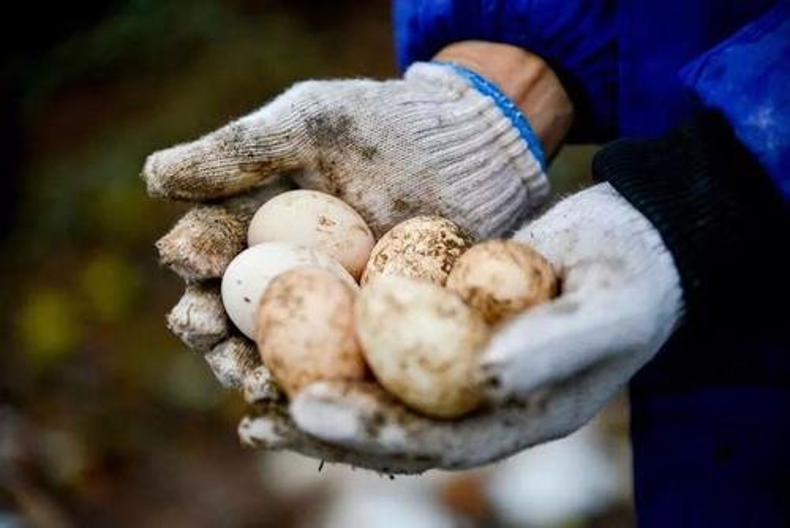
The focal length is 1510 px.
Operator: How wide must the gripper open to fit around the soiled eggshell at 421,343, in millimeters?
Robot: Around 44 millimeters, I'd say.
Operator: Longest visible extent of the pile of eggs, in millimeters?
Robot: I'd say 128 millimeters.
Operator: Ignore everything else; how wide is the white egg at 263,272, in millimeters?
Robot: 46 millimeters wide.
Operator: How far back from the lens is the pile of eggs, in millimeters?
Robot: The depth is 576 millimeters.
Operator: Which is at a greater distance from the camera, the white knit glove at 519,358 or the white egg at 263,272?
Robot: Farther: the white egg
